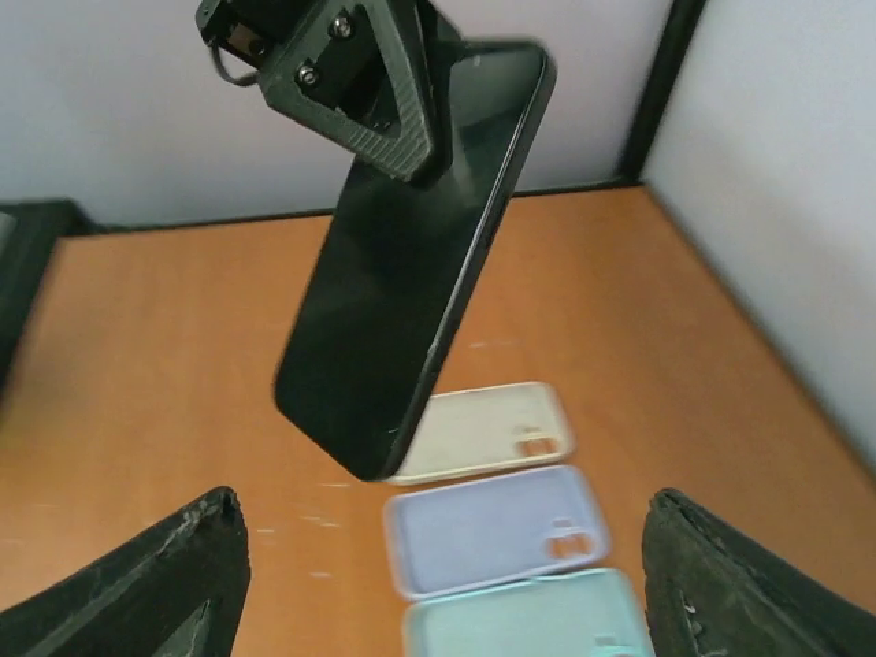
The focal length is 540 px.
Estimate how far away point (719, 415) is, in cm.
47.6
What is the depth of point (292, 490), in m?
0.411
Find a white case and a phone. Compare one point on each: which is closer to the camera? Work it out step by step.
White case: pixel (503, 427), depth ≈ 45.3 cm
Phone: pixel (405, 247), depth ≈ 17.3 cm
Compare the depths: 17.3 < 45.3
Closer: phone
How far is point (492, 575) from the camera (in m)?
0.373
